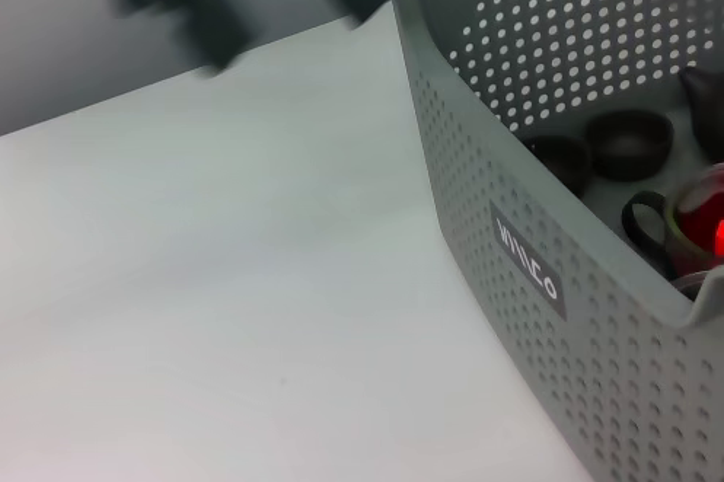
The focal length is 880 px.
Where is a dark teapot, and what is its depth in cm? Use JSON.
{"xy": [702, 85], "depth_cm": 48.5}
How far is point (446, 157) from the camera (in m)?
0.404
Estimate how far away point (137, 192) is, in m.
0.617
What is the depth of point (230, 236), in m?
0.551
